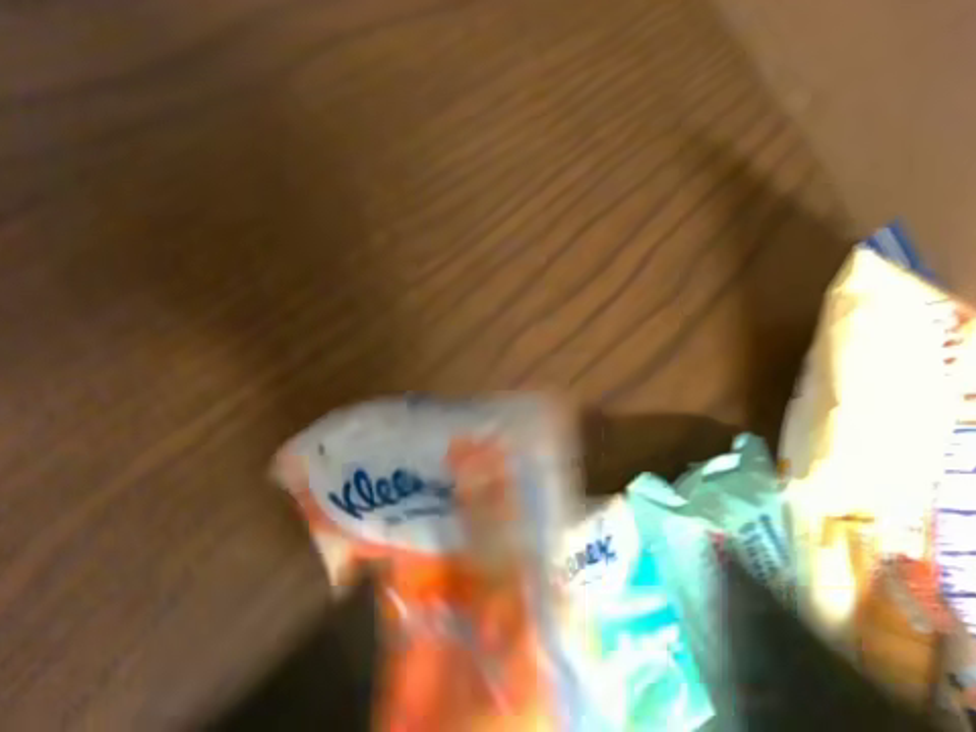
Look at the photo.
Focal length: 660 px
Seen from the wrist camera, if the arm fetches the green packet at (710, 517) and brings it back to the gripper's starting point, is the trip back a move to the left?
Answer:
yes
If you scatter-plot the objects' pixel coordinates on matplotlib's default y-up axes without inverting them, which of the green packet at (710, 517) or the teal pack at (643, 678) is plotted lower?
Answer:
the green packet
